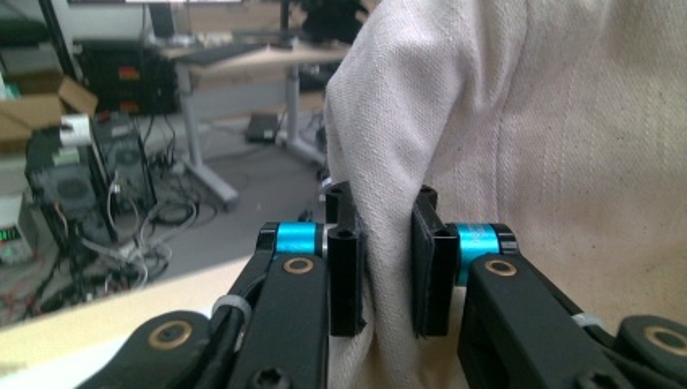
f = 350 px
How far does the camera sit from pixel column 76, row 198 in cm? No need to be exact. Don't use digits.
One hundred seventeen centimetres
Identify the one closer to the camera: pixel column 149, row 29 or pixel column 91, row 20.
Pixel column 149, row 29
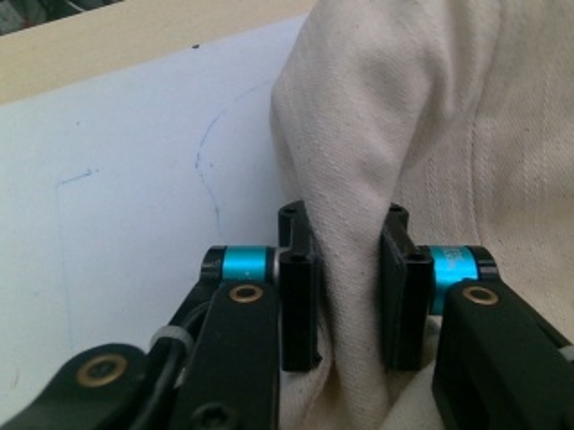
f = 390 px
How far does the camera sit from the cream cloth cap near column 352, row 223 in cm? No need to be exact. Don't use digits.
Nine centimetres
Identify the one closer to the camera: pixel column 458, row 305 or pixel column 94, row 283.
Pixel column 458, row 305
